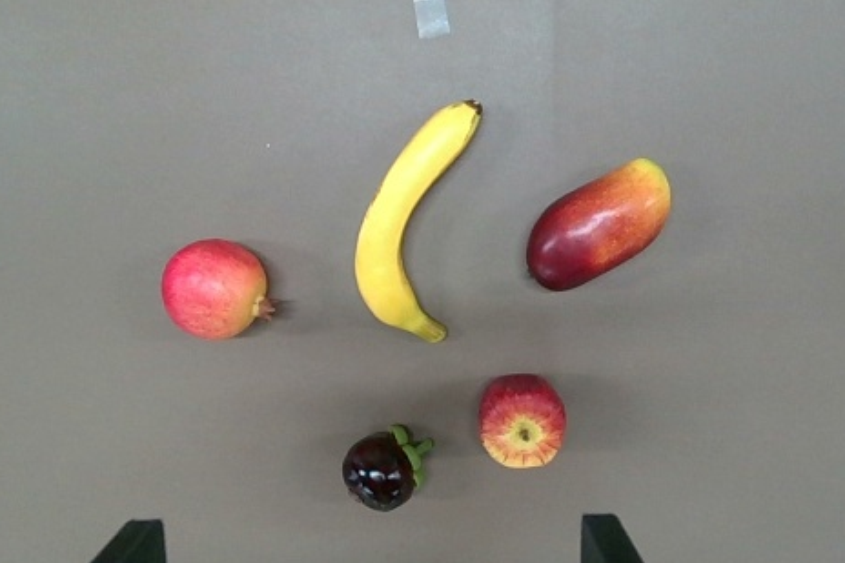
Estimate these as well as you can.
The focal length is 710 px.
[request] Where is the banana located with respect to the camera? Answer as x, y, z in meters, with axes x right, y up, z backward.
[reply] (-0.028, 0.027, -0.529)
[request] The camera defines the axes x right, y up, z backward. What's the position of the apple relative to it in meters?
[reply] (0.073, -0.114, -0.524)
